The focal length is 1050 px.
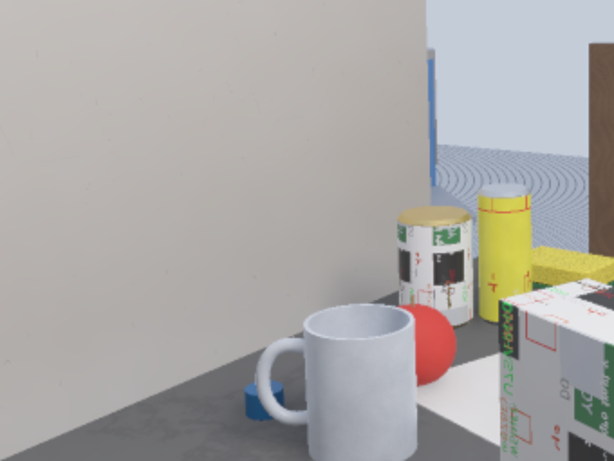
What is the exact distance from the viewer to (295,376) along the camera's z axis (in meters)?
0.94

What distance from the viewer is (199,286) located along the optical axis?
1062 mm

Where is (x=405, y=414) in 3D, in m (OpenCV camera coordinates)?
(0.071, 0.131, 0.767)

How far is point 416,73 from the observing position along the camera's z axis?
1.28 metres

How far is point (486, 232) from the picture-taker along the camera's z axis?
102.1 centimetres

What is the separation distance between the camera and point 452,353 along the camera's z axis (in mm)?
883

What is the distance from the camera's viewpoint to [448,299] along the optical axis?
1025 mm

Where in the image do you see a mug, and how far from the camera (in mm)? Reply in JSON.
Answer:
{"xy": [353, 385], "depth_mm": 749}

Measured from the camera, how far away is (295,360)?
0.98 m

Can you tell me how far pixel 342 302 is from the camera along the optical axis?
48.48 inches
